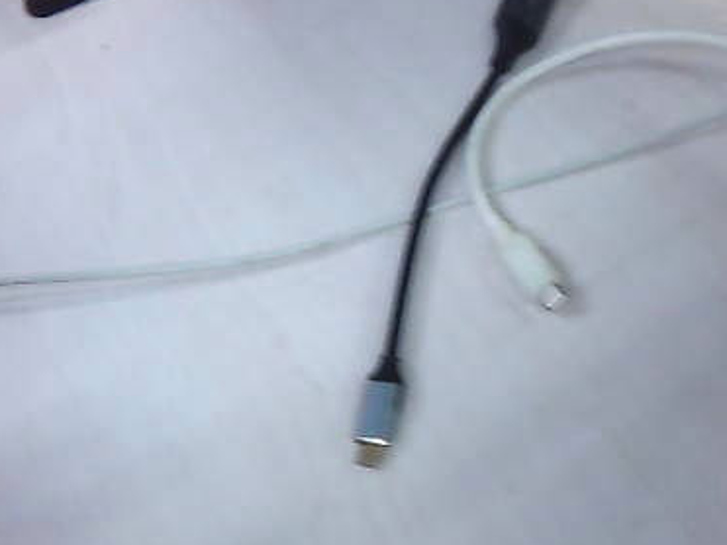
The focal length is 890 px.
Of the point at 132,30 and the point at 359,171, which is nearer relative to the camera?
the point at 359,171

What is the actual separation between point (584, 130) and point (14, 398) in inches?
8.88

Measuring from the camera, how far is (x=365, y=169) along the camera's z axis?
13.73 inches

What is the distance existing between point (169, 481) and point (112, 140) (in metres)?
0.156

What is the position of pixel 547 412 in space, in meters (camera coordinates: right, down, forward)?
(0.058, 0.044, 0.276)

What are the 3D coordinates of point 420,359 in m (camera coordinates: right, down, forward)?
(0.019, 0.029, 0.296)

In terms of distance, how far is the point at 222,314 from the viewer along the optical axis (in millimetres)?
321

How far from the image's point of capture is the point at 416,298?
0.310 metres

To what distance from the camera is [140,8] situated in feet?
1.397

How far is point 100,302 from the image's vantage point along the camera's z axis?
0.333m

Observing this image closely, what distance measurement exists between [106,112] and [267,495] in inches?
7.48

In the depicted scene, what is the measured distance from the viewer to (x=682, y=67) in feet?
1.155

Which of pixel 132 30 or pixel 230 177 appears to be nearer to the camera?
pixel 230 177

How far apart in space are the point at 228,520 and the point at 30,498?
6.5 centimetres

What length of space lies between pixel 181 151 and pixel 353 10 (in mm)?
100

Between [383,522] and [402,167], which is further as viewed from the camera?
[402,167]

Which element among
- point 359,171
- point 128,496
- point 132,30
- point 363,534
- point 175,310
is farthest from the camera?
point 132,30

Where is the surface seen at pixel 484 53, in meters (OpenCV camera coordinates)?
(0.051, -0.090, 0.375)

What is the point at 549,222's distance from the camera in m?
0.320

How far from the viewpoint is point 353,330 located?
307mm

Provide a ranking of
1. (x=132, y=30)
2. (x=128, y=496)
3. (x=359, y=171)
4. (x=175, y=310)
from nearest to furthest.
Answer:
(x=128, y=496)
(x=175, y=310)
(x=359, y=171)
(x=132, y=30)

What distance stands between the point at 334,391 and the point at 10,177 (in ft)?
0.555

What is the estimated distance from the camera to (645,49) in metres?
0.361
